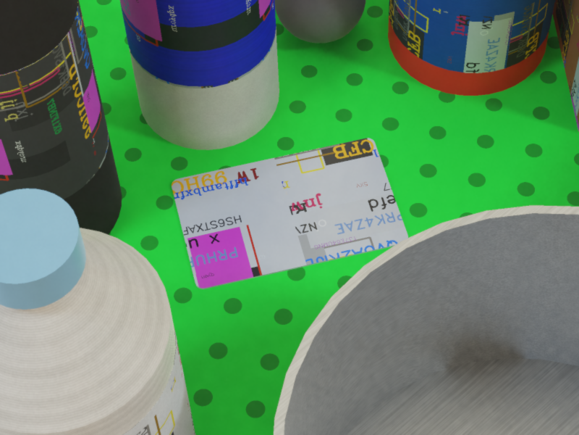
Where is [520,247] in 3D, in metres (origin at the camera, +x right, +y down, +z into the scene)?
(0.075, 0.010, 0.450)

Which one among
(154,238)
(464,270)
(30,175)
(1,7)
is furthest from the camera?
(154,238)

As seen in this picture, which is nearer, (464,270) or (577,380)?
(464,270)

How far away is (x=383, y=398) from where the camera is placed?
499 mm

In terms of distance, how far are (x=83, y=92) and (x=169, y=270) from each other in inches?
3.51

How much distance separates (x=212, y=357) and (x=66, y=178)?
86 millimetres

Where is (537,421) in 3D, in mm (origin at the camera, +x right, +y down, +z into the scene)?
(89, 73, 494)

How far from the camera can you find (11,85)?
453 millimetres

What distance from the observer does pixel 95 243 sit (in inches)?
15.48

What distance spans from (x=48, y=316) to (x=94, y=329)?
14 millimetres

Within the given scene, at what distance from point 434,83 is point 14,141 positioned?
0.193 m

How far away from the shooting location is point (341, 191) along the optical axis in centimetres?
55.8

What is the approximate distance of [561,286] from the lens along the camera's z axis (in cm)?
46.8

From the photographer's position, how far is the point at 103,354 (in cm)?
38.0

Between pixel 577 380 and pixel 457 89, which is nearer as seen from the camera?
pixel 577 380

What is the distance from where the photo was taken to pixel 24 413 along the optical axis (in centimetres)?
38.0

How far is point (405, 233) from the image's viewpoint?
54.5cm

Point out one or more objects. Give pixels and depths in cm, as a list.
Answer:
- card (286, 212): 55.2 cm
